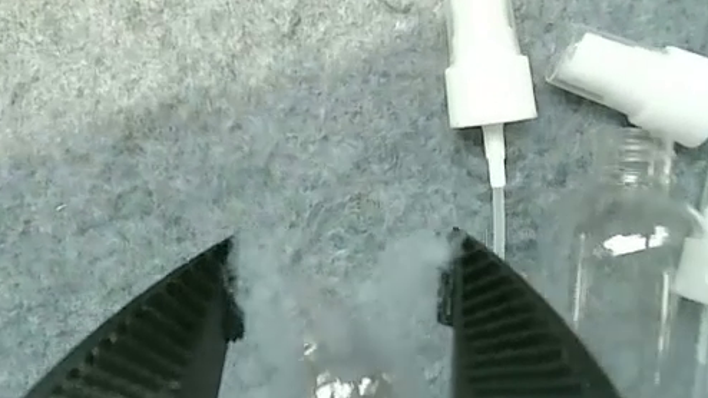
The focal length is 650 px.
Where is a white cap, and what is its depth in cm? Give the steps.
Position in the image: (674, 92)
Edge pixels: (634, 123), (658, 48)
Size in pixels = √((658 - 634)² + (123 - 48)²) = 79 px
Actual size ≈ 2.0 cm
Depth = focal length × actual size / size in pixels = 650 × 2.0 / 79 = 16.5 cm
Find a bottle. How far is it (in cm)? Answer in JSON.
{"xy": [619, 232], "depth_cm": 16.0}
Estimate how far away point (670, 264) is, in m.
0.16
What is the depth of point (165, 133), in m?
0.20
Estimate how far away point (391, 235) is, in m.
0.20
